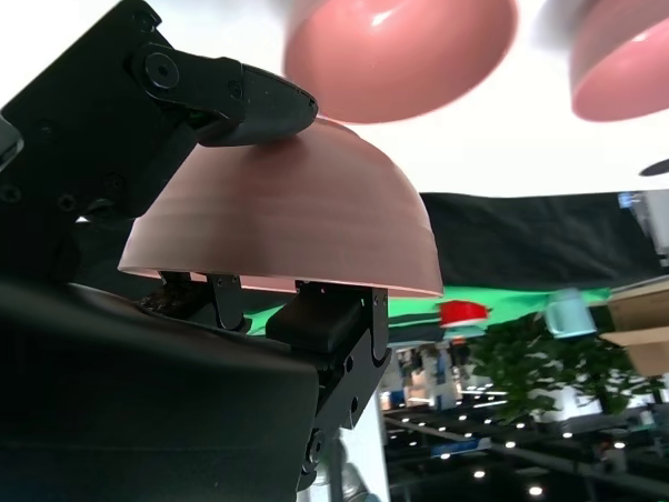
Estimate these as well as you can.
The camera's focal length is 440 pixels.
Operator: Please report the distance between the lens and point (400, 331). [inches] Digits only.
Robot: 47.4
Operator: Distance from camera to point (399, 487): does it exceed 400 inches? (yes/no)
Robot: no
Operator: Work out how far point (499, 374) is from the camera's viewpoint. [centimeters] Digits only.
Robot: 375.4
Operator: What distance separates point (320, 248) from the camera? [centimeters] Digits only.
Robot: 10.9
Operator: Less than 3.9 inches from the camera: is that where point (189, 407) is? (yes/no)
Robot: yes
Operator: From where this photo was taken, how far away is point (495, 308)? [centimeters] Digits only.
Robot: 95.2
